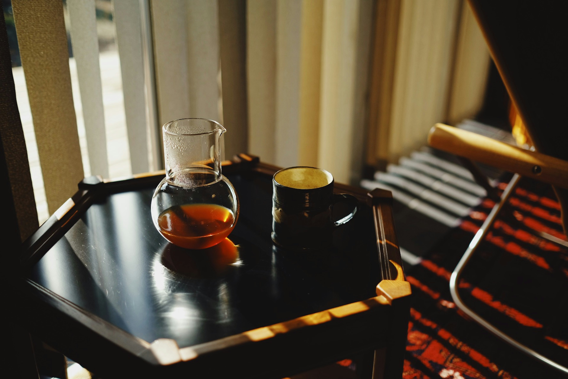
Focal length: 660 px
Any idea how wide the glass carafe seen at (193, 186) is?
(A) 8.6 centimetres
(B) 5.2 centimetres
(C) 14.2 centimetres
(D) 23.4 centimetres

(A)

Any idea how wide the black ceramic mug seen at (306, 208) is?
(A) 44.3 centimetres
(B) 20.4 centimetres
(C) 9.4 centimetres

(C)

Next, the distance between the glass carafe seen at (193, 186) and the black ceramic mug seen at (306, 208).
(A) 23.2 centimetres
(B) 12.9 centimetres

(B)

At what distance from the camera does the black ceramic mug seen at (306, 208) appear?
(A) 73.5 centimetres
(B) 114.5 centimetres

(A)

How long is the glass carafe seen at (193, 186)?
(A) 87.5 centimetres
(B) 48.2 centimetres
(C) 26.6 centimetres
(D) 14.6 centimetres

(D)

